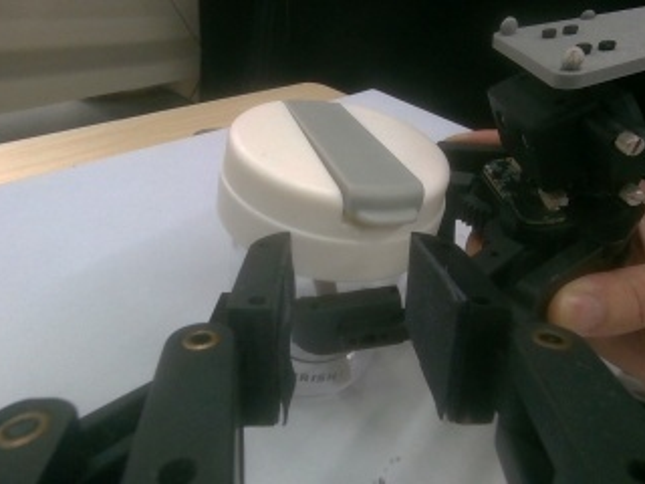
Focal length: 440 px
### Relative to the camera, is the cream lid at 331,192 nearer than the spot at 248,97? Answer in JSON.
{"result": true}

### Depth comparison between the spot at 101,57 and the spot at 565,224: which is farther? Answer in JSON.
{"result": "spot at 101,57"}

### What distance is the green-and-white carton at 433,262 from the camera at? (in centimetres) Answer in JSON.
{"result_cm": null}

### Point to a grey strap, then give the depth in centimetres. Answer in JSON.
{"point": [355, 164], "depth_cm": 13.6}

